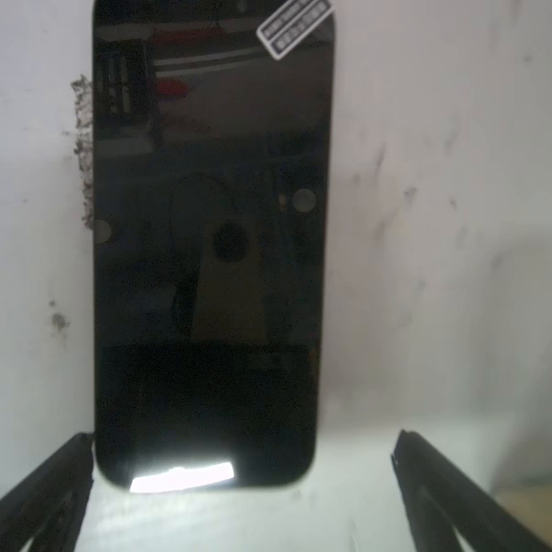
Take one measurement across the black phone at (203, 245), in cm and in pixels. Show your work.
Actual span ≈ 7.2 cm
Endpoints: (94, 244), (324, 248)
Apparent span = √((324 − 94)² + (248 − 244)²) = 230 px
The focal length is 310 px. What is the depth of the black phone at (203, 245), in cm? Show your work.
Depth = focal length × actual span ÷ apparent span = 310 × 7.2 ÷ 230 = 9.7 cm
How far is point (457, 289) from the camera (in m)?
0.111
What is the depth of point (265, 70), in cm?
9.4
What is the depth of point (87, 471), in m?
0.093
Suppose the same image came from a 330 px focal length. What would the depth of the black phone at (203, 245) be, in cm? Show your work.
Depth = focal length × actual span ÷ apparent span = 330 × 7.2 ÷ 230 = 10.3 cm
